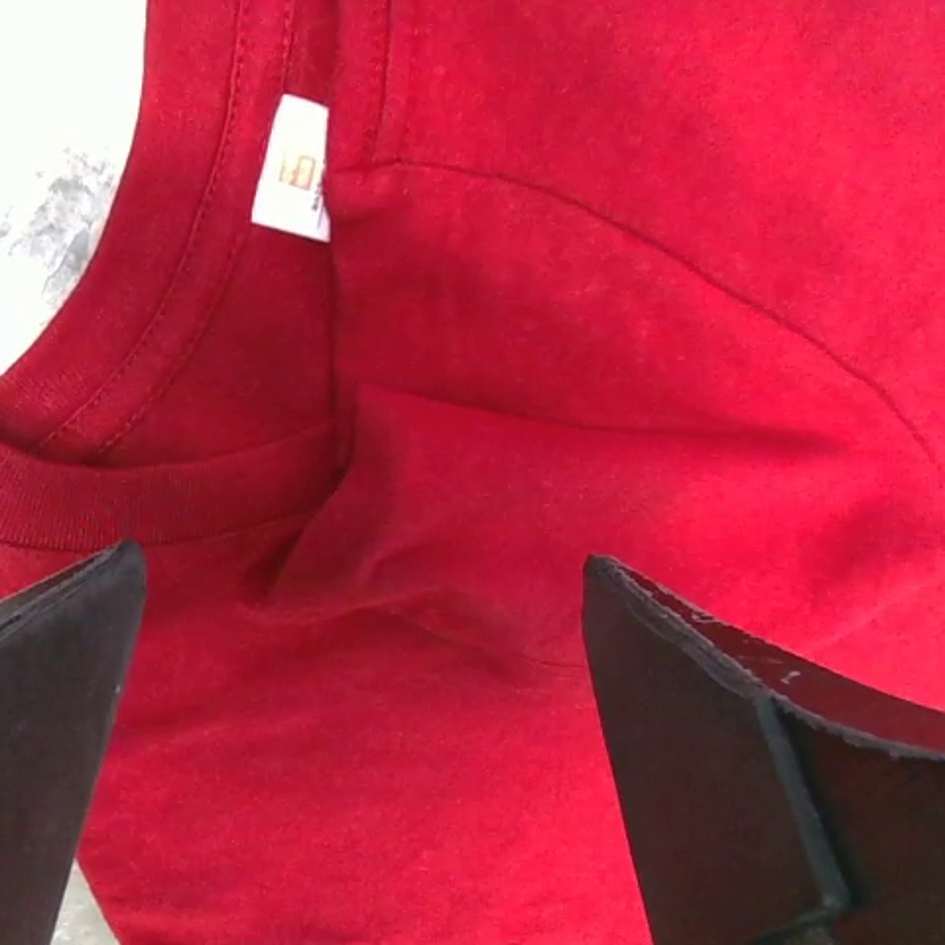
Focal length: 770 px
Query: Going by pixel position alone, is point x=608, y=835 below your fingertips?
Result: Yes.
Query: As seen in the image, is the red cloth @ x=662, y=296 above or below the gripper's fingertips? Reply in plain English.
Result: The red cloth @ x=662, y=296 appears above the gripper's fingertips in the image.
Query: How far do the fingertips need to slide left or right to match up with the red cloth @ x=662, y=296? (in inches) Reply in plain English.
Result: The left/right displacement of the red cloth @ x=662, y=296 relative to the tool tip is 2.8in to the right.
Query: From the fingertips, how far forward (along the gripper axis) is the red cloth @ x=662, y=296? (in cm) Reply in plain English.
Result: Along where the gripper points, the separation between its tips and the red cloth @ x=662, y=296 is 7.3cm.
